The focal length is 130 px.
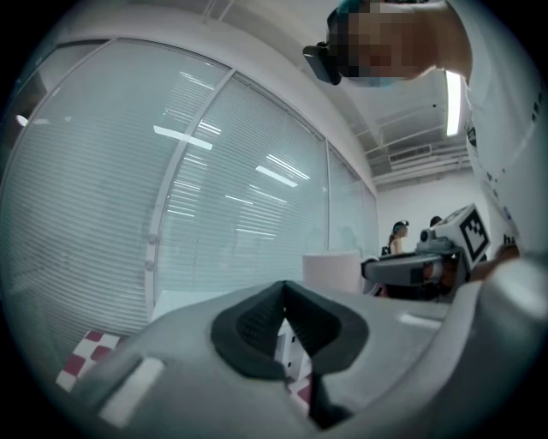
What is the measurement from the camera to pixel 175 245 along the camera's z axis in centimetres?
45.4

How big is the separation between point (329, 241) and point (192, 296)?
1143 mm

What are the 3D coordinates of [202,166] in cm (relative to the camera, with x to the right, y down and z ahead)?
(-35.8, -25.6, 55.5)

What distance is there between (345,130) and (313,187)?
6.104ft

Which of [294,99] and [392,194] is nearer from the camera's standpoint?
[294,99]

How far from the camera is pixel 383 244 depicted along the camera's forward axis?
2522mm

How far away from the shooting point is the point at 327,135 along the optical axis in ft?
4.687

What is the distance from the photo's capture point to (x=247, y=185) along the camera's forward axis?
0.713 m

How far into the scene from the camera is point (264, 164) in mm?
801

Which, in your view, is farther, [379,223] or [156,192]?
[379,223]

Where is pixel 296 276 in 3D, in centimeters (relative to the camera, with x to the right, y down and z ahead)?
(14.8, 41.2, 87.6)

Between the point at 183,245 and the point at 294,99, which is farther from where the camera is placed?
the point at 294,99

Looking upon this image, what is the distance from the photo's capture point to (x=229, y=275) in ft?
1.943

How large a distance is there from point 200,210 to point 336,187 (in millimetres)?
1371

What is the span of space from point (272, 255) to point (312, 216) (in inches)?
19.39

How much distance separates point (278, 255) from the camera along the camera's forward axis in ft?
2.612

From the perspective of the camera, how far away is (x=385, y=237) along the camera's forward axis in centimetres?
252.7
